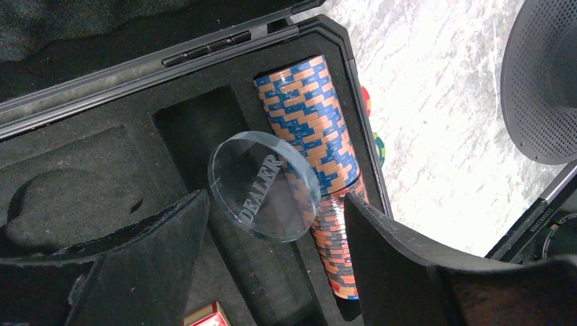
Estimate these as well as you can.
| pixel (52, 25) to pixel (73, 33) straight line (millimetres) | 7 |
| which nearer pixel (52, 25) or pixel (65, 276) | pixel (65, 276) |
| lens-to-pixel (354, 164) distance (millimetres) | 160 |
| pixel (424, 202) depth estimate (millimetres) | 269 |
